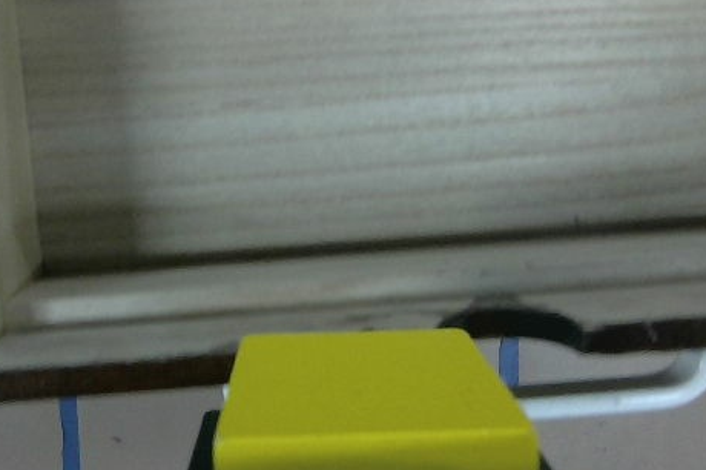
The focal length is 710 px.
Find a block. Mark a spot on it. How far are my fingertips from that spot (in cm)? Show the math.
Where the fingertips would meet: at (357, 447), depth: about 16.0 cm
Block: at (375, 450), depth: about 10.7 cm
Ahead = object depth - fingertip depth = 10.7 - 16.0 = -5.3 cm
Right of the fingertips: about -0.1 cm
Down from the fingertips: about -1.8 cm
Distance = sqrt(ahead^2 + right^2 + down^2) = sqrt((-5.3)^2 + (-0.1)^2 + (-1.8)^2) = 5.6 cm
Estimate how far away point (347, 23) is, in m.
0.255
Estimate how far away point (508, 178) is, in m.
0.264
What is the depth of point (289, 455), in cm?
10.8
